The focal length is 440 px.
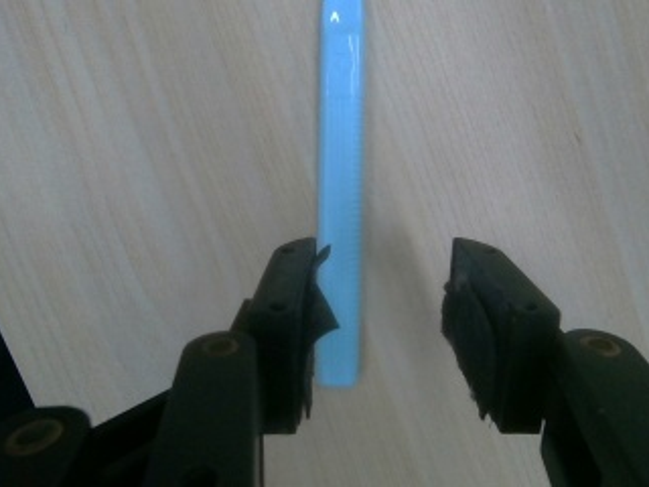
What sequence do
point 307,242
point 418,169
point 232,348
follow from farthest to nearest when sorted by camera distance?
point 418,169 → point 307,242 → point 232,348

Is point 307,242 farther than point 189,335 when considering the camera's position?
No

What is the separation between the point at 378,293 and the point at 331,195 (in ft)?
0.11

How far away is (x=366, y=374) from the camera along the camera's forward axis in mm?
141

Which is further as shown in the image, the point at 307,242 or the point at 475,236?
the point at 475,236

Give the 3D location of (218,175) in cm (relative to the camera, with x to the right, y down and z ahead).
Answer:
(-3.2, -2.1, 13.5)

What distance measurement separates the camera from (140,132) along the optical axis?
0.14 metres

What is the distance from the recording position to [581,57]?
12.3 centimetres

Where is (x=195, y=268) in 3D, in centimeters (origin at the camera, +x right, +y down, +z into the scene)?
(-4.0, 0.8, 14.0)

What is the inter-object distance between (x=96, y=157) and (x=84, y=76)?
0.078ft

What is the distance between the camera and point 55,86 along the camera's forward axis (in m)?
0.13

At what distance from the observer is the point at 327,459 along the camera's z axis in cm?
14.6

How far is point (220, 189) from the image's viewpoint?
0.445 feet

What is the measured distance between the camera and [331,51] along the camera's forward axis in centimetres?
12.5

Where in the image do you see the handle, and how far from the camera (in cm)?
(341, 153), 12.8 cm

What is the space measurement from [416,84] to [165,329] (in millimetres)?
109

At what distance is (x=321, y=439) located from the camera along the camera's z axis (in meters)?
0.15

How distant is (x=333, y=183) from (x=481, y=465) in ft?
0.34
